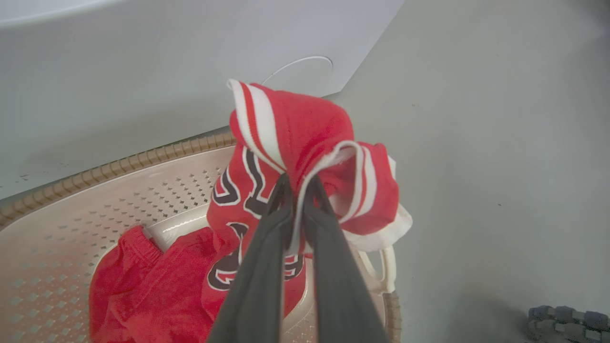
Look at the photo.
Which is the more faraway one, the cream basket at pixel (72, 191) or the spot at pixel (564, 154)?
the spot at pixel (564, 154)
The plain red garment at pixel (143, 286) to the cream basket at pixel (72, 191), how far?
0.116 metres
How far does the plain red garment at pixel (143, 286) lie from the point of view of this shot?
0.232 metres
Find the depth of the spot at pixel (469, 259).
0.386 metres
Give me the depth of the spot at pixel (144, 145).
0.299 metres
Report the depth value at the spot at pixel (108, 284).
0.242 metres
